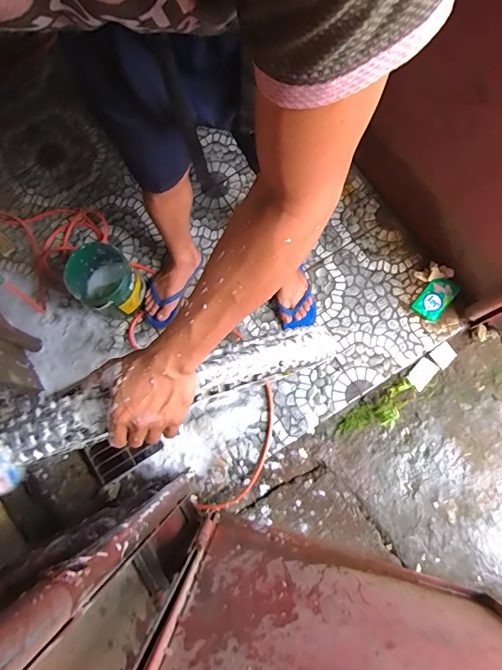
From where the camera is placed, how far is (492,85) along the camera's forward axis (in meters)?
0.749

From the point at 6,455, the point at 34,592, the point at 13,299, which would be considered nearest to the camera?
the point at 34,592

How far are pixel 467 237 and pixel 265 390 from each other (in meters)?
0.667

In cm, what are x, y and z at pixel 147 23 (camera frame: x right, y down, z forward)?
(-7.2, -21.7, 28.5)

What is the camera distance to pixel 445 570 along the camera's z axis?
3.566 feet

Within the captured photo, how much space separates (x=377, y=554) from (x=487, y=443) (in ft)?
1.428

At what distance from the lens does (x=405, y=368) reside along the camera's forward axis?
117.0cm

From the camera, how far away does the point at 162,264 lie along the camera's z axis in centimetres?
124.6

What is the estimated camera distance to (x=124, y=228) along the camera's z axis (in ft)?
4.201

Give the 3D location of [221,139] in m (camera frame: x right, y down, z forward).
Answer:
(-0.097, -0.637, 1.330)

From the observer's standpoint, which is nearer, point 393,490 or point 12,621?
point 12,621

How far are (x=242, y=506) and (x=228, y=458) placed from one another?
0.136 metres

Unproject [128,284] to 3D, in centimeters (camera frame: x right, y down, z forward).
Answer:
(-32.7, -13.4, 108.8)

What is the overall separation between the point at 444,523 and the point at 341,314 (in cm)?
63.9

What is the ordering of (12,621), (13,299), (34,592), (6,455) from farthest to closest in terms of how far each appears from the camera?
(13,299), (6,455), (34,592), (12,621)

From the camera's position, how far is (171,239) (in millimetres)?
1063

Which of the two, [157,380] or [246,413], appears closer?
[157,380]

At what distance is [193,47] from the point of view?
1.735 feet

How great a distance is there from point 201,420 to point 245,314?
79.2 centimetres

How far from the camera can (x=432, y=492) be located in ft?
3.719

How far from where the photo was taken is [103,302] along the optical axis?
1.075 m

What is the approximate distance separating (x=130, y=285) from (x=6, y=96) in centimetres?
89.6

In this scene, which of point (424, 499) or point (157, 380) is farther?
point (424, 499)
